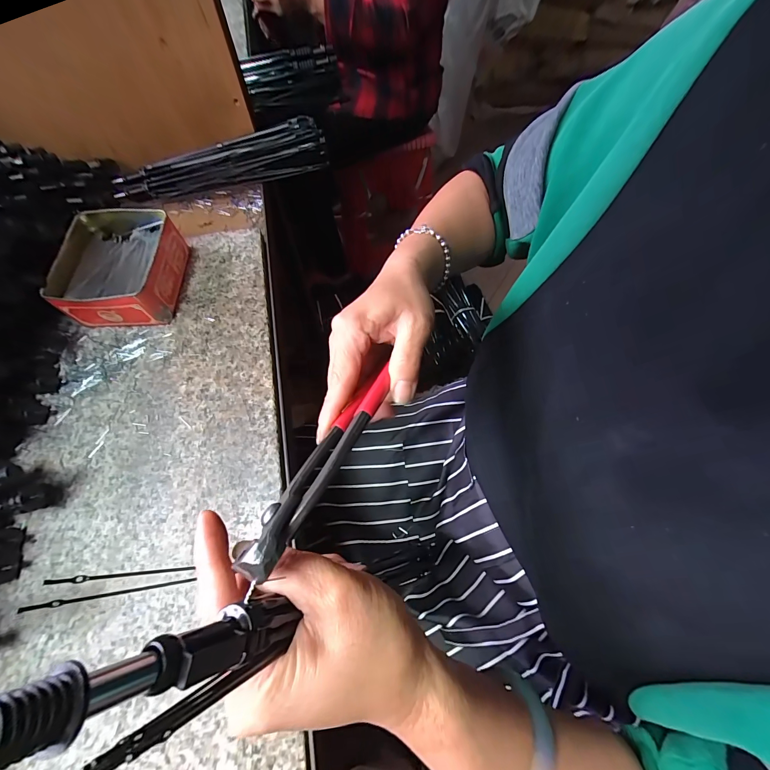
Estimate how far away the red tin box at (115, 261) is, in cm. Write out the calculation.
Opposite edges: (48, 271), (186, 271)
True size ≈ 14.7 cm
Apparent size = 186 − 48 = 138 px
Focal length ≈ 330 px
Distance = focal length × true size / apparent size = 330 × 14.7 / 138 = 35.2 cm
